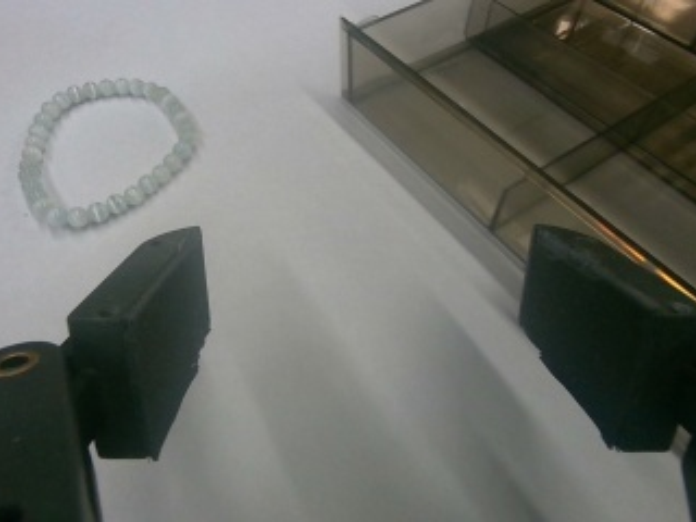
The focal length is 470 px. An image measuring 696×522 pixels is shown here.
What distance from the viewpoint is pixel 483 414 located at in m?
0.113

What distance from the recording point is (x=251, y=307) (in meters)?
0.126

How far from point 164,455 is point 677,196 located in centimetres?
16.8

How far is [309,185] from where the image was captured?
0.152 meters

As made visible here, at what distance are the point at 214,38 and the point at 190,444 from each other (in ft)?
0.547

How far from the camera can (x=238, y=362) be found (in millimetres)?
117

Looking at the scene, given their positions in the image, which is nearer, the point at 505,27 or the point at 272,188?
the point at 272,188

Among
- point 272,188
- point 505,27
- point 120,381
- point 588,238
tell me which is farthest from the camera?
point 505,27

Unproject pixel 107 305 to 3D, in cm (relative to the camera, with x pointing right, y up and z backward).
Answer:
(-3.5, -0.7, -6.8)

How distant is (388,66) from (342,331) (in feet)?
0.268

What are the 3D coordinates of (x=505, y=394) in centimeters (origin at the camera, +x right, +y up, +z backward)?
(3.8, -3.3, -11.6)

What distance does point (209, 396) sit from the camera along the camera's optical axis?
112 mm

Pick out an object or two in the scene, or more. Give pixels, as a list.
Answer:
- bracelet (105,148)

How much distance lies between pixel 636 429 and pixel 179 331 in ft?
0.246

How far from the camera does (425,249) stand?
0.458 ft

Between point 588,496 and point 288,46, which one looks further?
point 288,46

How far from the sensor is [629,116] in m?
0.168

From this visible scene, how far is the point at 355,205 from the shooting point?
0.487ft
